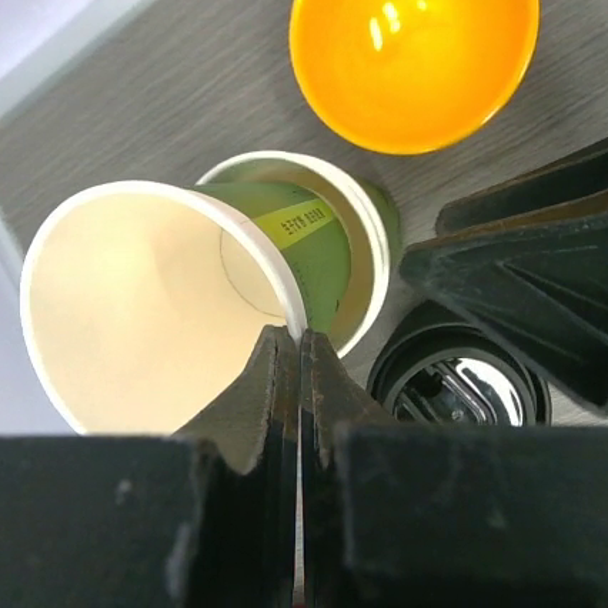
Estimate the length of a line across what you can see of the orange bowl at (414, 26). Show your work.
Actual span ~ 11.1 cm
Edges: (290, 38), (535, 38)
Apparent span = 535 - 290 = 245 px
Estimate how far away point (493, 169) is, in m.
0.303
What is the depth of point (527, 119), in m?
0.294
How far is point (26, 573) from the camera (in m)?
0.029
